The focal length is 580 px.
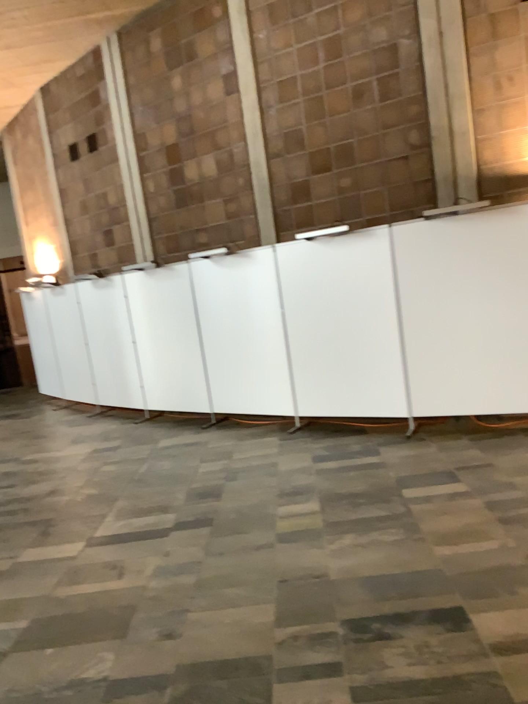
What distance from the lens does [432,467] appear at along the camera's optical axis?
447cm

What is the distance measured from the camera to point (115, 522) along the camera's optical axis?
167 inches

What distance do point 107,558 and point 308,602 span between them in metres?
1.46

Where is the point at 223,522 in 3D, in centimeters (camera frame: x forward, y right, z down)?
(398, -27, 122)

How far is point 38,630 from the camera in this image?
3023 mm

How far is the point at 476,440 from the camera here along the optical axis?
4.96 meters

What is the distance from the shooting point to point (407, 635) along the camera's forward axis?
258 centimetres

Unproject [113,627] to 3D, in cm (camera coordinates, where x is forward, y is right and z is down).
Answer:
(294, -76, 143)

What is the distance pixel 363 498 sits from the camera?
161 inches

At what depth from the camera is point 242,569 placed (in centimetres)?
332

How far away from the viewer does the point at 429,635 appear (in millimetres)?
2561

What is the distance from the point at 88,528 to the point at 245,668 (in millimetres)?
2109

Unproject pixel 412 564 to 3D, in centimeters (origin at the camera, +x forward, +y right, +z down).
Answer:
(315, 81, 119)

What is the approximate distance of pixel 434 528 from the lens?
351 cm
